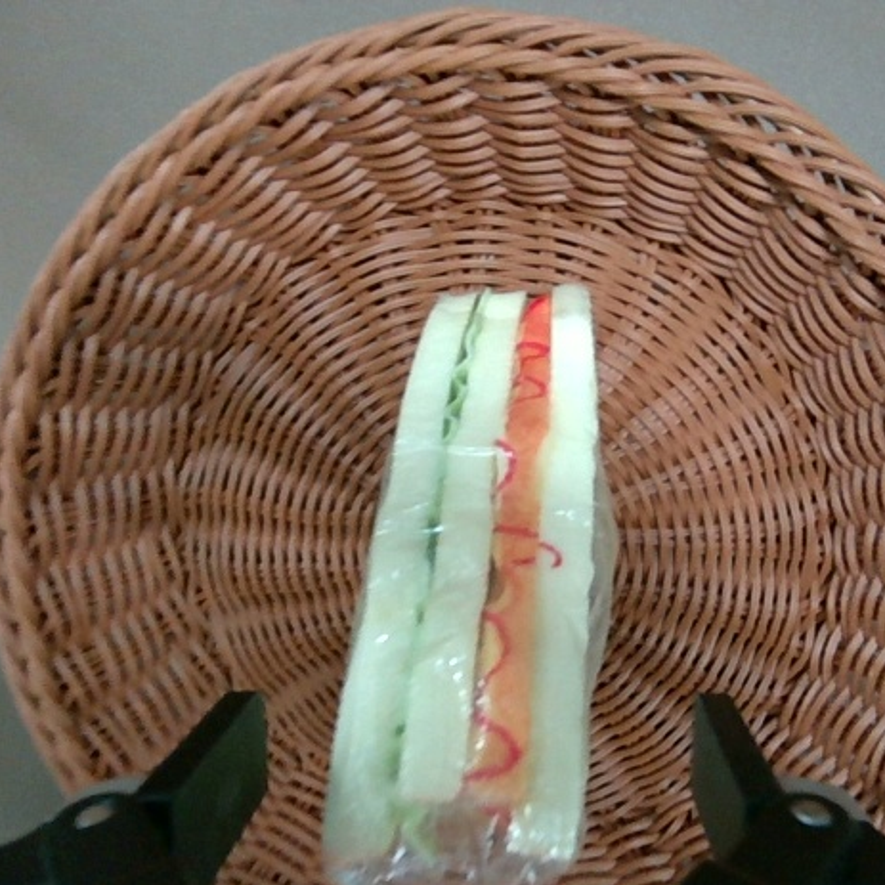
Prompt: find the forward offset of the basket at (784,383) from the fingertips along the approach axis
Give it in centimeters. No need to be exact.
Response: 8 centimeters

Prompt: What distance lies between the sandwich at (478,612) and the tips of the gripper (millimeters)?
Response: 25 millimeters

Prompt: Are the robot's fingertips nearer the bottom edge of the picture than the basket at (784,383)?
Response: yes

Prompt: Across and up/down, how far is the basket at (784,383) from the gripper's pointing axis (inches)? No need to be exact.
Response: right 4 inches; up 3 inches

